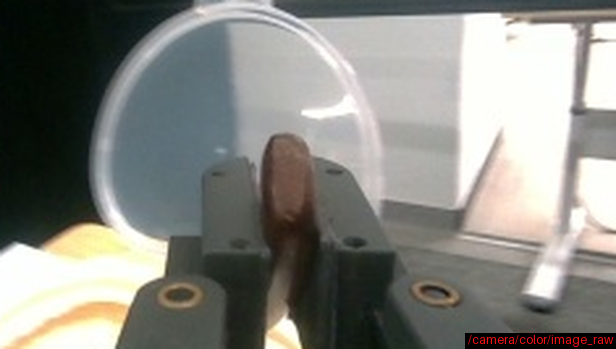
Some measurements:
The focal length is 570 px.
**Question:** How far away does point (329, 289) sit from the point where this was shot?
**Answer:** about 8.1 cm

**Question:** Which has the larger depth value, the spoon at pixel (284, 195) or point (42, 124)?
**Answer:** point (42, 124)

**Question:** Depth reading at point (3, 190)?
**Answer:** about 129.7 cm

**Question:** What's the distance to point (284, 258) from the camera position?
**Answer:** about 9.0 cm

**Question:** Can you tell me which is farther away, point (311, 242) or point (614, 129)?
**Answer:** point (614, 129)

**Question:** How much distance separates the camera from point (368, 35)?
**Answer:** about 176.4 cm

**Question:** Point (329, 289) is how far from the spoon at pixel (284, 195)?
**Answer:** about 1.8 cm

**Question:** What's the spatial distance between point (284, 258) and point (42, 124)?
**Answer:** about 145.4 cm

